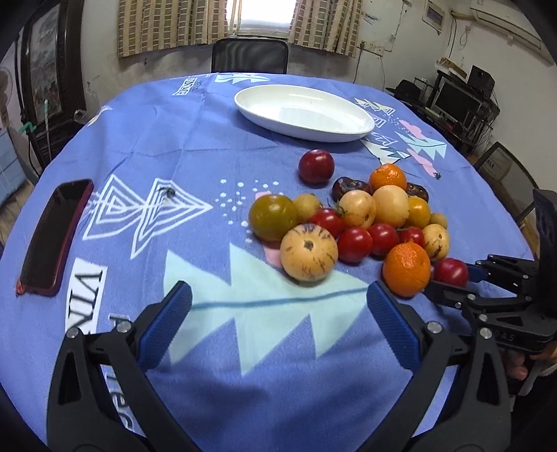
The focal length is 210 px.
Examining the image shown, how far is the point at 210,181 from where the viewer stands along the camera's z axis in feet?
0.73

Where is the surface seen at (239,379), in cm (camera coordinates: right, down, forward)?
(-2.3, 9.7, 10.2)

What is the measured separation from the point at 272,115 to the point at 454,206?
35.0cm

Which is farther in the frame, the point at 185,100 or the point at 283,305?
the point at 185,100

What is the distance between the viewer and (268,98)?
394mm

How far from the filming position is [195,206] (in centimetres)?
19.5

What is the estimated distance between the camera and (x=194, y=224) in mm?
180

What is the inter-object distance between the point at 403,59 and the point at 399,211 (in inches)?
72.99

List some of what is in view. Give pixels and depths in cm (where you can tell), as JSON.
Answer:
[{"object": "dark phone", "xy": [56, 236]}, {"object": "black chair", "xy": [250, 56], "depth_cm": 92.5}, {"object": "striped melon", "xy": [309, 252], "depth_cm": 14.3}]

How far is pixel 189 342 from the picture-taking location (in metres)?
0.11

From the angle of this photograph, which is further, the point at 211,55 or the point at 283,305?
the point at 211,55

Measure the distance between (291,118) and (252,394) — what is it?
0.38 meters

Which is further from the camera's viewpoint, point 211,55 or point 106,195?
point 211,55

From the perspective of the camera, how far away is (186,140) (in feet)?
0.88

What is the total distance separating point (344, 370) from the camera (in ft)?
0.37

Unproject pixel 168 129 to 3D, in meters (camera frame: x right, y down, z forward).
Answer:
(-0.175, -0.146, 0.286)

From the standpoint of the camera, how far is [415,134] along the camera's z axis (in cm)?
43.2

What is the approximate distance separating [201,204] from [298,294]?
124 millimetres
